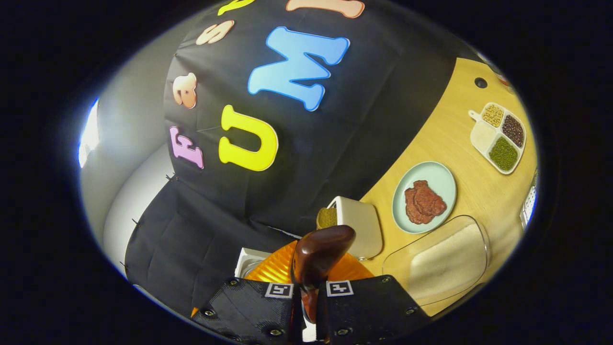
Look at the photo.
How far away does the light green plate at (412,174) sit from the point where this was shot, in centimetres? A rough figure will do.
The light green plate at (412,174) sits about 36 centimetres away.
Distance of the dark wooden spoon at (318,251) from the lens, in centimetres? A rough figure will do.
7 centimetres.
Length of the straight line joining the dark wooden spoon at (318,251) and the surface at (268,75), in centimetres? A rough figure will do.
It's about 54 centimetres.
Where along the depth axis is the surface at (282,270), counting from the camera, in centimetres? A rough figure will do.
Estimated at 8 centimetres.
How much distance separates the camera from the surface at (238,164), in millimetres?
642 millimetres, roughly.
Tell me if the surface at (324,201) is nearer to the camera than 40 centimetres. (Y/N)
N.
